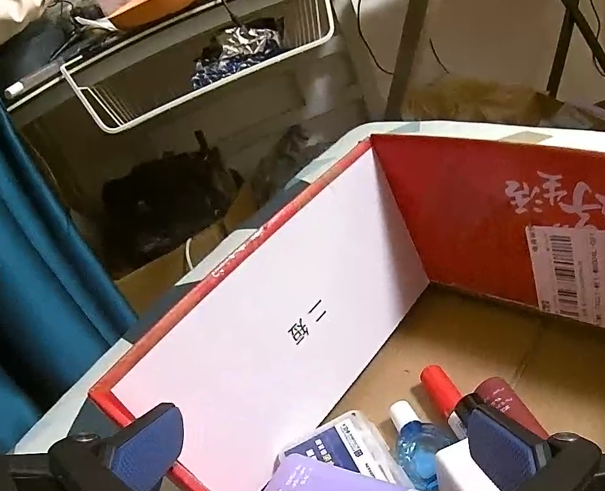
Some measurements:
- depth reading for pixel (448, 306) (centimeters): 33.4
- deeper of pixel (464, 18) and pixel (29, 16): pixel (464, 18)
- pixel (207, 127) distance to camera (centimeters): 118.5
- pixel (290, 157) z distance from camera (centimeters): 121.3
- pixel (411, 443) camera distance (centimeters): 24.4
